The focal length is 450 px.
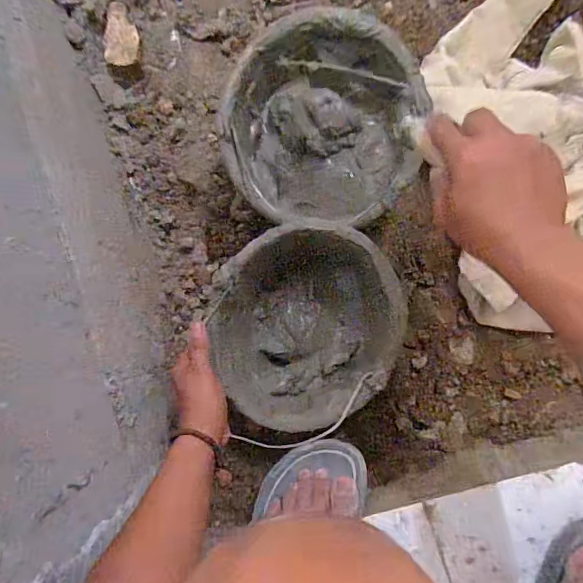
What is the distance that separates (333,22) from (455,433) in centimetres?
55.0

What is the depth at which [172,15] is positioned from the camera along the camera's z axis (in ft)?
2.39

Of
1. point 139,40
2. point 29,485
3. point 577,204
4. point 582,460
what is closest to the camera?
point 29,485

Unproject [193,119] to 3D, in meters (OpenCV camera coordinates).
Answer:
(-0.158, -0.277, 0.719)

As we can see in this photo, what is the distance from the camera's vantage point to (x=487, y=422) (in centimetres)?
60.6

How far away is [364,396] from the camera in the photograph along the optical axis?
1.667 feet

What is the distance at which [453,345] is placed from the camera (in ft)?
2.08

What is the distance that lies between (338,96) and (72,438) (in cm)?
49.4

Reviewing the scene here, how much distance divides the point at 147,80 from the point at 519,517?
790 millimetres

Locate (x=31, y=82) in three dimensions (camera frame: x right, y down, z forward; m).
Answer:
(-0.334, -0.269, 0.572)

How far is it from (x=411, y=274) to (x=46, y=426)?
496 millimetres

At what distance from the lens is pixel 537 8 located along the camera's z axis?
2.180 feet

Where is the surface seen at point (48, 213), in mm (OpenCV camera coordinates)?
(-283, -90, 517)

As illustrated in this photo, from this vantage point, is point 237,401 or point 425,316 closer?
point 237,401

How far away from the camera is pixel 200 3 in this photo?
0.73 m

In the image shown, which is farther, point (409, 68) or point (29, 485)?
point (409, 68)

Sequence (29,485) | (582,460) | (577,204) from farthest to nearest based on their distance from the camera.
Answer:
(577,204), (582,460), (29,485)

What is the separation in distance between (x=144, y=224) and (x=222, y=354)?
30.6cm

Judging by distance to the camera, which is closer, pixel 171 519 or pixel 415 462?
pixel 171 519

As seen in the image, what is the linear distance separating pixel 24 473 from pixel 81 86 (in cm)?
58.7

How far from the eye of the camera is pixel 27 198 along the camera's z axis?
489mm

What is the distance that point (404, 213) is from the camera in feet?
2.12

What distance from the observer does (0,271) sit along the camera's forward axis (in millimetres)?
410
